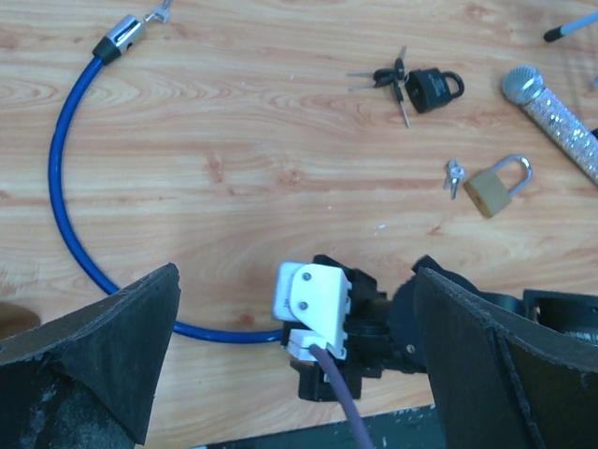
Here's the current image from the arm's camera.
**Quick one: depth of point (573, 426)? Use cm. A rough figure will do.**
approximately 6 centimetres

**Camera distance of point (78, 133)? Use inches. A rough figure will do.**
approximately 17 inches

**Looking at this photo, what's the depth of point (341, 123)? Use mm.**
approximately 515 millimetres

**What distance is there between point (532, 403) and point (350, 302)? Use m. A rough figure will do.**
approximately 0.24 metres

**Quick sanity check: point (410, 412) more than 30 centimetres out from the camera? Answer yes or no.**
yes

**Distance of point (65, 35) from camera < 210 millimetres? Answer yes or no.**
no

